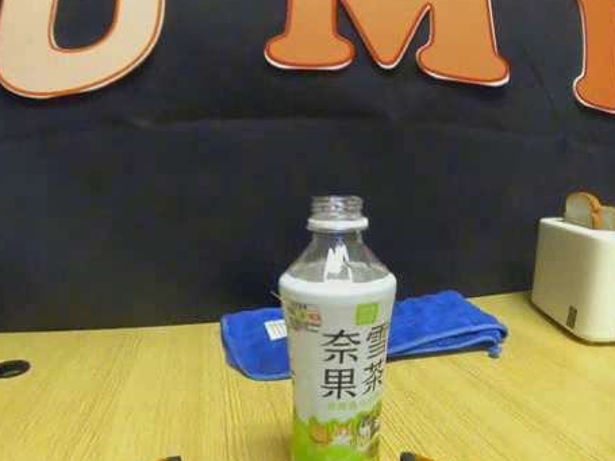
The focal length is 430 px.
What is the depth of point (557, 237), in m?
0.552
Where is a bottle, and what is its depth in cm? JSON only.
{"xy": [335, 283], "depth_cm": 20.4}
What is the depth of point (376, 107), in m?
0.531
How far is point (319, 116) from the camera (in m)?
0.529
